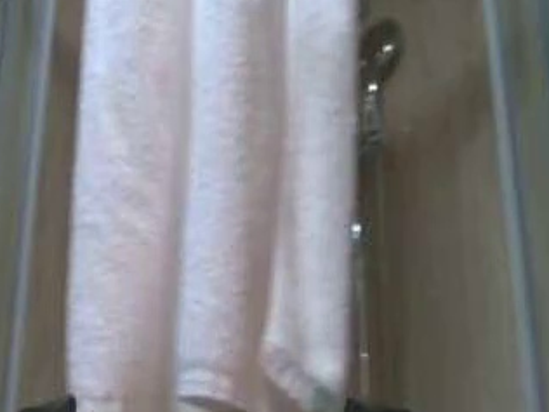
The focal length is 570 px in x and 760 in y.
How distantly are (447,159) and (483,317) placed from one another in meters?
0.239

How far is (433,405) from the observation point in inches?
42.18

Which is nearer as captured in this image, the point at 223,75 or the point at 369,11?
the point at 223,75

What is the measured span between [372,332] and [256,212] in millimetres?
843

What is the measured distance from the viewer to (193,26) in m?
0.431

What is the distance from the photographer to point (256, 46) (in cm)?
40.8

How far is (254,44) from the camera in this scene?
40.9cm

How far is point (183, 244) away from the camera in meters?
0.390

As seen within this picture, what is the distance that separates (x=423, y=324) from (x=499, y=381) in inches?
6.07

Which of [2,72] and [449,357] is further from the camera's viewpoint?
[449,357]

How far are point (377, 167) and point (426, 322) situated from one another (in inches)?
10.23

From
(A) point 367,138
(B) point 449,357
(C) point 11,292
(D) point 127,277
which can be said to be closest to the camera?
(D) point 127,277

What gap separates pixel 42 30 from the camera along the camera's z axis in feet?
2.053

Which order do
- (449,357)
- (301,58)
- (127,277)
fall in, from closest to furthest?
1. (127,277)
2. (301,58)
3. (449,357)

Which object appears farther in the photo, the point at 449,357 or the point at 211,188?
the point at 449,357

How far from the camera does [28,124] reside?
59.3 centimetres

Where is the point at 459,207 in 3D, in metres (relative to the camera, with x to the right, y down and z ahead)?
(0.338, 0.002, 1.118)

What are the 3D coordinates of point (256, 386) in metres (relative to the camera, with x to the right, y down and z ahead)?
(-0.011, 0.084, 0.354)

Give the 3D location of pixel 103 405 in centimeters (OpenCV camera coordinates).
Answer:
(-10.6, 9.3, 34.2)

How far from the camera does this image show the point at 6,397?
1.685 ft

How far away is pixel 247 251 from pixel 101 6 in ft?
0.619

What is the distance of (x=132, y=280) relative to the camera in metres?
0.367
